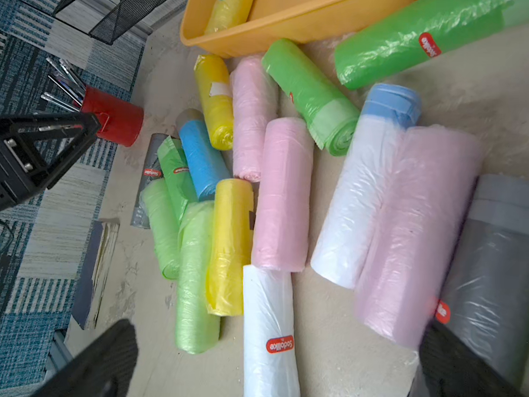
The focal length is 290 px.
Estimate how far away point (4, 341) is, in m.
0.620
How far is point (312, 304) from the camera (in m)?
0.270
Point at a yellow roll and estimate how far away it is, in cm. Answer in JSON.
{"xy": [235, 194], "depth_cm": 32.5}
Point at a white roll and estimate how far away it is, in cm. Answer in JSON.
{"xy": [272, 388], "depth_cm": 23.5}
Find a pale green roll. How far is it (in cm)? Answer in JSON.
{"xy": [197, 327], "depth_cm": 30.9}
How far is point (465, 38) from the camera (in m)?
0.219
